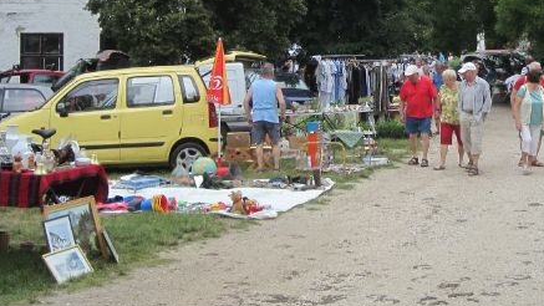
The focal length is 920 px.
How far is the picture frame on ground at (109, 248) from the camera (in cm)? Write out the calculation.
Opposite edges: (104, 230), (116, 263)
Actual size ≈ 32.2 cm
Size in pixels = sqrt((116 - 104)^2 + (263 - 230)^2) = 35 px
Distance from the camera = focal length * actual size / size in pixels = 920 * 32.2 / 35 = 846.4 cm
